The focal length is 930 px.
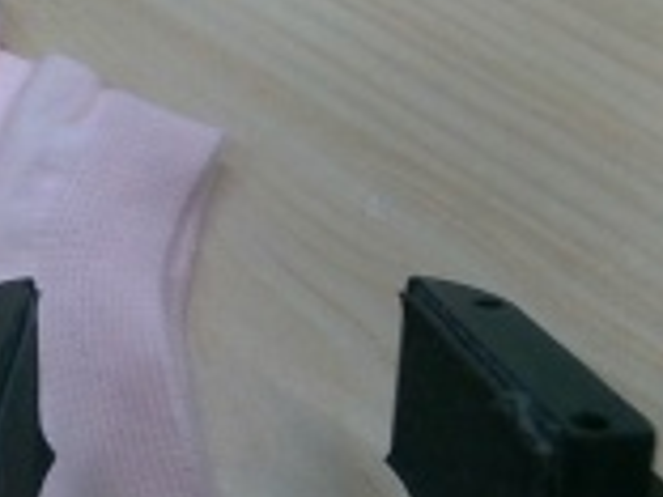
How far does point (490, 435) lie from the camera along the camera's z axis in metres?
0.079

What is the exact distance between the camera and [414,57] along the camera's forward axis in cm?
16.9

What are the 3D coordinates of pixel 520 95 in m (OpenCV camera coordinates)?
(0.031, -0.026, 0.167)

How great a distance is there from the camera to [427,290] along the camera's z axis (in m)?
0.095

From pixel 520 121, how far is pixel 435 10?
2.8cm

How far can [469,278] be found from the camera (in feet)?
0.475

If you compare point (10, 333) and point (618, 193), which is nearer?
point (10, 333)

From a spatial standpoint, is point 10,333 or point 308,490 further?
point 308,490

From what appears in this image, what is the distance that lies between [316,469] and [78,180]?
0.186ft

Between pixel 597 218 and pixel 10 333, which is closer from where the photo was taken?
pixel 10 333

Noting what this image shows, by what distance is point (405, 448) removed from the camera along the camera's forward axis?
9.6 centimetres

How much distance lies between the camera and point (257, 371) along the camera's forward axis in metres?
0.131

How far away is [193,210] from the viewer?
5.65 inches

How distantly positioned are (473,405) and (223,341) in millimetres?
57

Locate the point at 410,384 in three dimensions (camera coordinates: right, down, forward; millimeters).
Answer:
(7, 14, 95)

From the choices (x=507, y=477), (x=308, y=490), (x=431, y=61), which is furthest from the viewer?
(x=431, y=61)

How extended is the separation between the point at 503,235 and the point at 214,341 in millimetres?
48

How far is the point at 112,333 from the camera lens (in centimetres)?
12.4

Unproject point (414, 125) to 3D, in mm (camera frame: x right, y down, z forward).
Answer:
(13, -20, 160)

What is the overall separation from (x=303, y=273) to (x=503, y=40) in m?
0.062

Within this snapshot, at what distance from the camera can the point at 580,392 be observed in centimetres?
7.8

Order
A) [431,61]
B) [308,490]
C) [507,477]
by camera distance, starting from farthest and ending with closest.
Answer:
[431,61] → [308,490] → [507,477]

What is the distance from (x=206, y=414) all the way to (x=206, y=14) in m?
0.078
